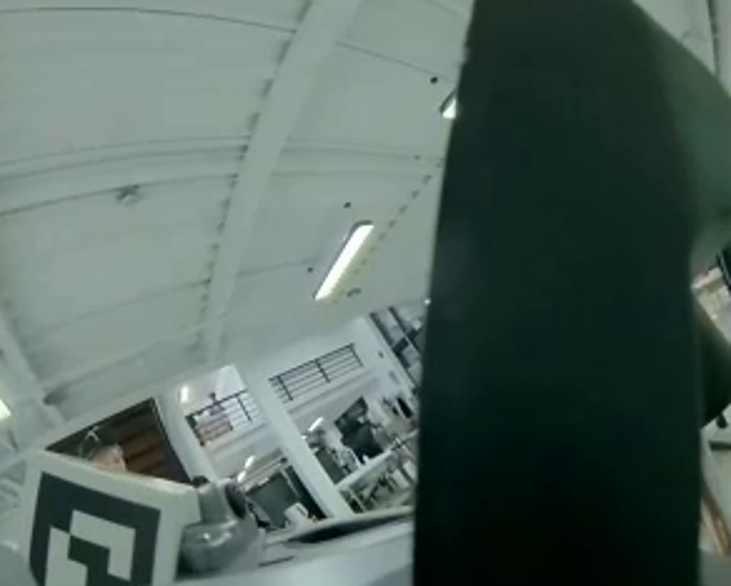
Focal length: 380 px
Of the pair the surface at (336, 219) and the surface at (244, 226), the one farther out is the surface at (336, 219).
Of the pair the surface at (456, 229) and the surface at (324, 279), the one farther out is the surface at (324, 279).
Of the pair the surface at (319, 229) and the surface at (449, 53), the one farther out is the surface at (319, 229).
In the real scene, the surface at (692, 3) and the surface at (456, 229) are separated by 4.60 m, point to point.
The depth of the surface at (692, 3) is 2.26 m.
